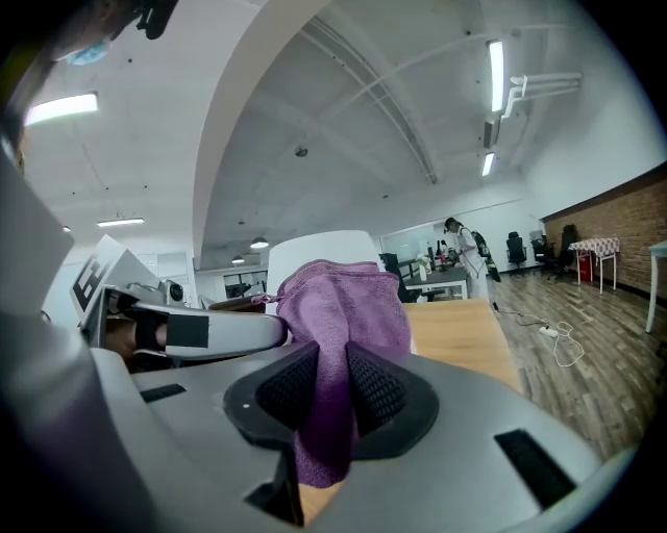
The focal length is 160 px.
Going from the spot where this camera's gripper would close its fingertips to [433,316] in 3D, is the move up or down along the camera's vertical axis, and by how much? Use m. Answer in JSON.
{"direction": "down", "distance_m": 0.225}

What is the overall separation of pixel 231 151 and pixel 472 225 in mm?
6947

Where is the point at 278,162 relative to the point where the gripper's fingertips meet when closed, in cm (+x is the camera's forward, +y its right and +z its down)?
(296.6, -119.7, -239.0)

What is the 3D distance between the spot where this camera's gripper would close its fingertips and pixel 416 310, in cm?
99.1

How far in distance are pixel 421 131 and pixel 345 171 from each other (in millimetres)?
2126

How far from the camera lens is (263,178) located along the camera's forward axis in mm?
3484

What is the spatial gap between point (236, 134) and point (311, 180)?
231.4cm

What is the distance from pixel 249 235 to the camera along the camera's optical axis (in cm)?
662.5

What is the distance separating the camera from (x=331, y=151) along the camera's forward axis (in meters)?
3.040

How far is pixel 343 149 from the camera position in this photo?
3.019 m

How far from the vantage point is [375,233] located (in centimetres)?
664.6

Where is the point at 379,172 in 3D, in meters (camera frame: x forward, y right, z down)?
(4.069, 1.384, -2.739)

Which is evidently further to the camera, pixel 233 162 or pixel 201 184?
pixel 233 162

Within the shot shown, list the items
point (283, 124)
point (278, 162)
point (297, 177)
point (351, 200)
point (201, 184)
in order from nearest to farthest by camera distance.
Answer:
1. point (201, 184)
2. point (283, 124)
3. point (278, 162)
4. point (297, 177)
5. point (351, 200)

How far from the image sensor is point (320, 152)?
3.017m

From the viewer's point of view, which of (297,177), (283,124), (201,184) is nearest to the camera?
(201,184)

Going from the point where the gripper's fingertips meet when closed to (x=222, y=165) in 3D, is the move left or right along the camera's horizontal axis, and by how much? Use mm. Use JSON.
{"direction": "left", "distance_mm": 2321}

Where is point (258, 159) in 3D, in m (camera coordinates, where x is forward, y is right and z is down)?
(2.801, -1.562, -2.279)

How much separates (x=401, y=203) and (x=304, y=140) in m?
4.821

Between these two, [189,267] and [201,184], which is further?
[189,267]

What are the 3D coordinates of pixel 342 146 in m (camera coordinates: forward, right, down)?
(2.917, 0.220, -2.606)

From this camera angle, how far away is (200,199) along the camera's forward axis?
1474 millimetres

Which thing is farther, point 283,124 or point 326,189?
point 326,189

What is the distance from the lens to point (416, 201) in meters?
5.449

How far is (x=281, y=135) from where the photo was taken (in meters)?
2.344

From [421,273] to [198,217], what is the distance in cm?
319.3

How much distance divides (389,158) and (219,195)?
183.80 inches
